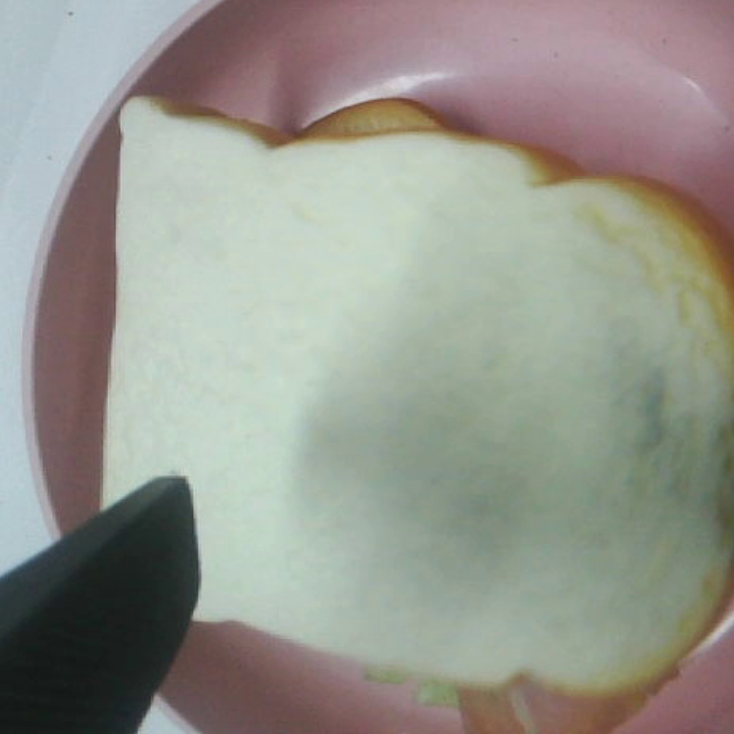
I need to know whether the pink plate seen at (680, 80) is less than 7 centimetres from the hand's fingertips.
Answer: No.
